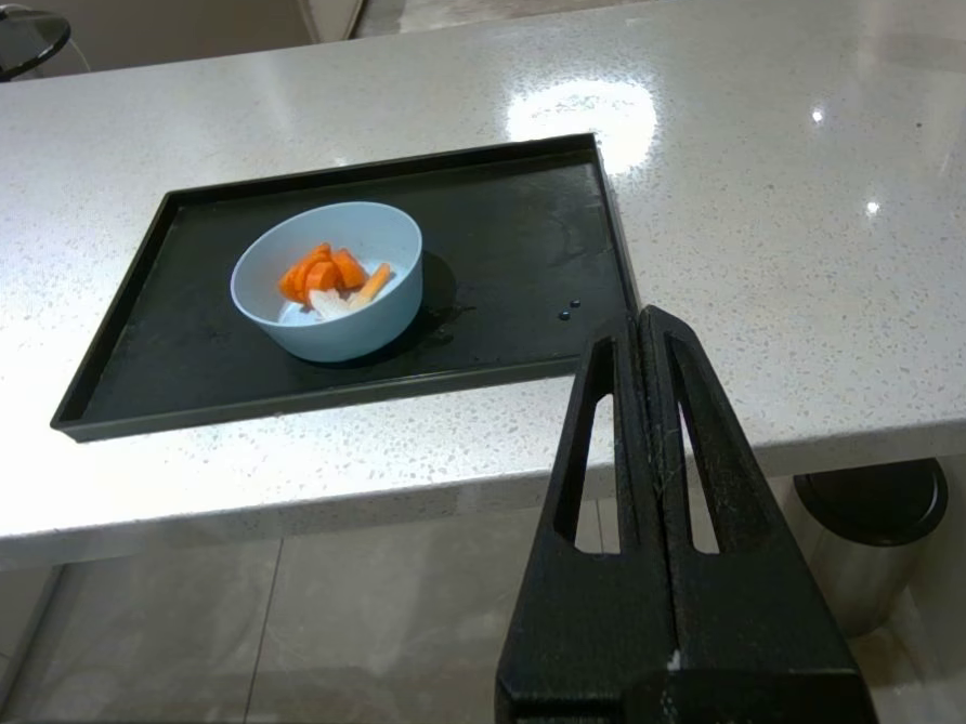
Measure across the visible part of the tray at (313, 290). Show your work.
Actual size: about 34.9 cm
Edges: (102, 320), (622, 247)
Size in the image = sqrt((622 - 102)^2 + (320 - 247)^2) = 525 px
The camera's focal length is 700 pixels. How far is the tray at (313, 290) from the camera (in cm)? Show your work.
Depth = focal length * actual size / size in the image = 700 * 34.9 / 525 = 46.5 cm
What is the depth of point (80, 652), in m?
1.20
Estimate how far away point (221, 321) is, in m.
0.46
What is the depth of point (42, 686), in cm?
116.2
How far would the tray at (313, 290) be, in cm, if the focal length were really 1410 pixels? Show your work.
Depth = focal length * actual size / size in the image = 1410 * 34.9 / 525 = 93.7 cm
